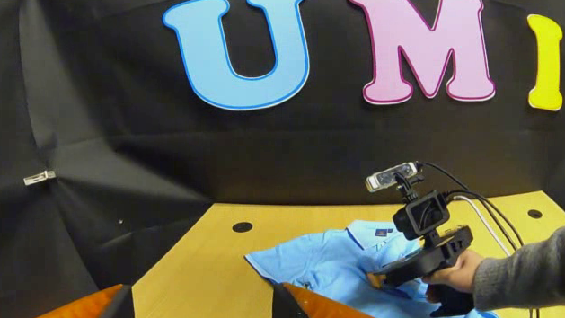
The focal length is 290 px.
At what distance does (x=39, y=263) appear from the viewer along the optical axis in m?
0.502

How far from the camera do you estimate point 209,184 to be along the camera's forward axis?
0.783 metres

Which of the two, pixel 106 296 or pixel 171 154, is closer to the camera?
pixel 106 296

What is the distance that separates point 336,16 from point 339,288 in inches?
23.84

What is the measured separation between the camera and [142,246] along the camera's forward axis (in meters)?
0.722

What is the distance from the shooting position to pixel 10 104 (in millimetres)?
470

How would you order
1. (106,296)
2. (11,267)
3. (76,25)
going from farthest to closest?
(76,25)
(11,267)
(106,296)

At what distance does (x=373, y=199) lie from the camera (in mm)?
756

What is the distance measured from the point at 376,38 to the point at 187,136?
0.537 metres

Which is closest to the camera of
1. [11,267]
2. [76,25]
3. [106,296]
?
[106,296]

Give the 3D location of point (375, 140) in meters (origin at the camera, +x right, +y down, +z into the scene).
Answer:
(0.231, -0.049, 0.677)

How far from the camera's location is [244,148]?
28.28 inches

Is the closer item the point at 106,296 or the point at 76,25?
the point at 106,296

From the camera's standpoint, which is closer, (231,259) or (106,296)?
(106,296)

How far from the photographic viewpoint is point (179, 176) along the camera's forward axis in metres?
0.763

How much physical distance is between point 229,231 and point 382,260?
1.226 feet

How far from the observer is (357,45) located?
579 millimetres

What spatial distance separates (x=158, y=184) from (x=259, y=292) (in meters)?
0.464

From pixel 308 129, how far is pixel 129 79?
47.3 cm

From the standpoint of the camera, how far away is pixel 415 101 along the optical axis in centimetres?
62.0

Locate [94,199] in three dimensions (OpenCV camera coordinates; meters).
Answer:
(-0.506, 0.131, 0.657)

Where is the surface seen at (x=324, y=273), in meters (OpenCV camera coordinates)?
(0.094, 0.247, 0.518)

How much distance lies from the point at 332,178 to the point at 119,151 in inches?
23.43
